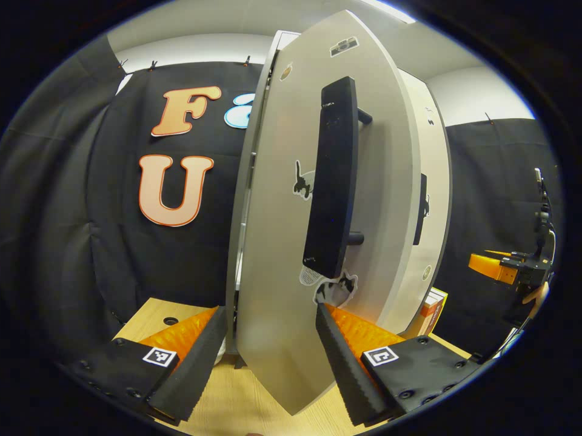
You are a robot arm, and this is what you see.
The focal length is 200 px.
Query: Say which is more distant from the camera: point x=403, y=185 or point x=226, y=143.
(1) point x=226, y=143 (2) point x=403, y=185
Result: 1
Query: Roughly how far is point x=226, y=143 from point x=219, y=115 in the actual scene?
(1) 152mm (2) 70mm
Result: 1
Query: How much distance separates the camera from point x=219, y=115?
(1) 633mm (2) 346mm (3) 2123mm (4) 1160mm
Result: 1
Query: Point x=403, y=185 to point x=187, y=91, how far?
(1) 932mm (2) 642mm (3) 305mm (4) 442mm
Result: 1
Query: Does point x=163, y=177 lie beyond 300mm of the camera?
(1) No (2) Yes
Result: 2
